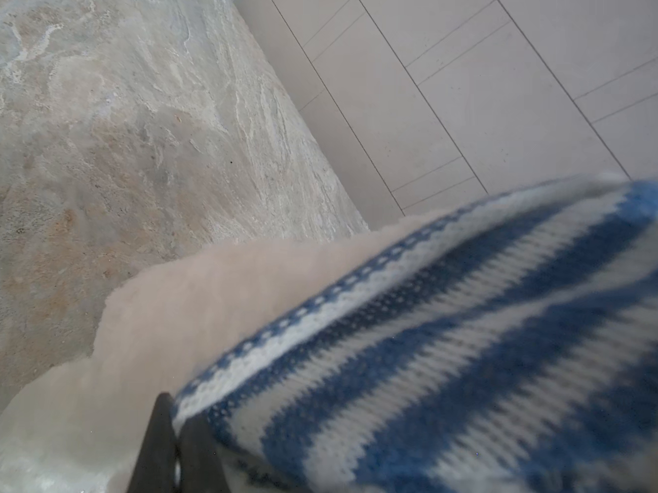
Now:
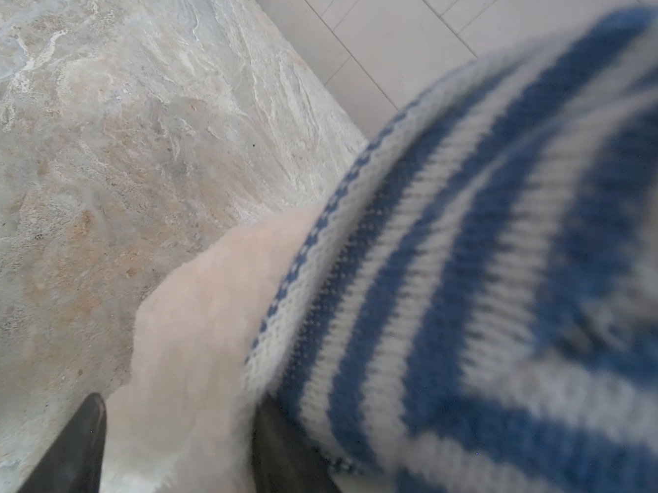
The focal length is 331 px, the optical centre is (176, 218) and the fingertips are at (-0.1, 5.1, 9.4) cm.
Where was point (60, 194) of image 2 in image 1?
[45, 190]
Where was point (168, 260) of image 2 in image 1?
[143, 265]
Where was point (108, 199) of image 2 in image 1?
[91, 199]
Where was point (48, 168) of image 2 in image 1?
[34, 162]
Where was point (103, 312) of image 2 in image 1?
[78, 310]
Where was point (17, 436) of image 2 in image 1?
out of view
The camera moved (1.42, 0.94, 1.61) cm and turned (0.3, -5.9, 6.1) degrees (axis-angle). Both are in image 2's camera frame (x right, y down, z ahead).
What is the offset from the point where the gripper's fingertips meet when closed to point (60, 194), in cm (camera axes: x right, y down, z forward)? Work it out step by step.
Same point in image 1: (45, 190)
Lens distortion: small
Corrected for the turn = (45, 190) rotated by (-0.3, 5.9, -6.1) degrees = (81, 204)
Parallax in x = 81 - 60 = 21 px
Pixels from centre = 81 - 176 = -95 px
Depth = (focal length · move right - pixels from centre · move ahead) / parallax = (331 · 1.42 - (-95) · 1.61) / 21 = (470.02 - (-152.95)) / 21 = 622.97 / 21 = 29.7 cm
Right of the camera = (x - centre x) · depth / focal length = (60 - 176) · 29.7 / 331 = -10.4 cm
Down from the camera = (y - centre y) · depth / focal length = (194 - 218) · 29.7 / 331 = -2.2 cm
Offset = (right, down, depth) - fingertips = (-10.4, -2.2, 29.7) - (-0.1, 5.1, 9.4) = (-10.3, -7.3, 20.3) cm
Would the fingertips close on that exact spot? no
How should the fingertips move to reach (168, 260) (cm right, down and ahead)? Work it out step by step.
Same point in image 1: (143, 265)
Lens distortion: small
Corrected for the turn = (143, 265) rotated by (-0.3, 5.9, -6.1) degrees = (182, 268)
Parallax in x = 182 - 168 = 14 px
Pixels from centre = 182 - 176 = 6 px
Depth = (focal length · move right - pixels from centre · move ahead) / parallax = (331 · 1.42 - 6 · 1.61) / 14 = (470.02 - 9.66) / 14 = 460.36 / 14 = 32.9 cm
Right of the camera ≈ -0.9 cm
Down from the camera ≈ 3.8 cm
Offset = (right, down, depth) - fingertips = (-0.9, 3.8, 32.9) - (-0.1, 5.1, 9.4) = (-0.8, -1.3, 23.5) cm
Would the fingertips close on that exact spot? no
